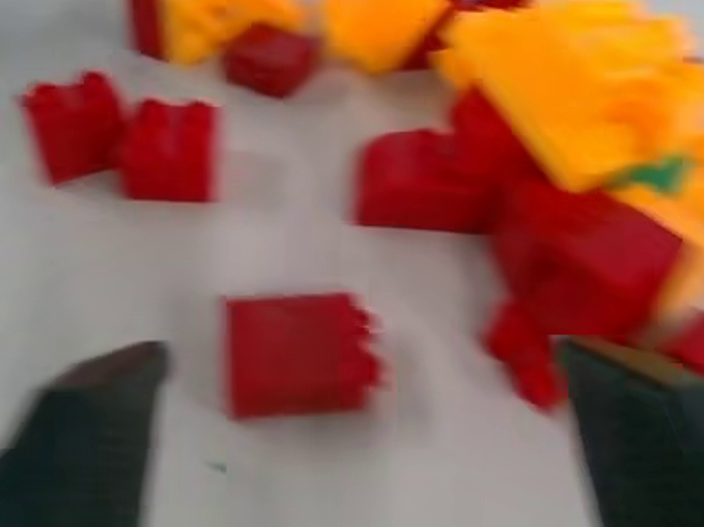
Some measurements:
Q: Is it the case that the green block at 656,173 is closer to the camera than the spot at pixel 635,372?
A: no
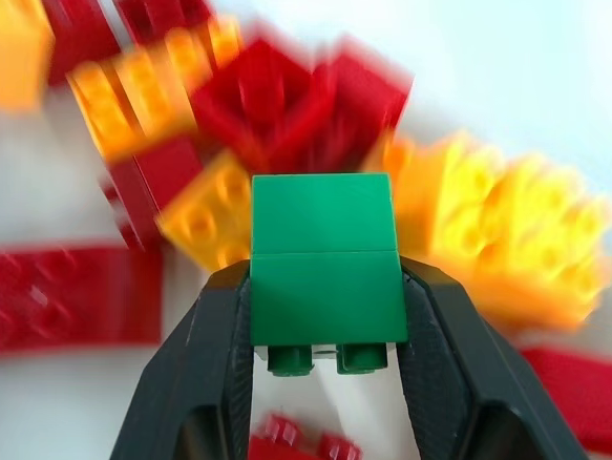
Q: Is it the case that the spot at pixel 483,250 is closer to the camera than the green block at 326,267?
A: no
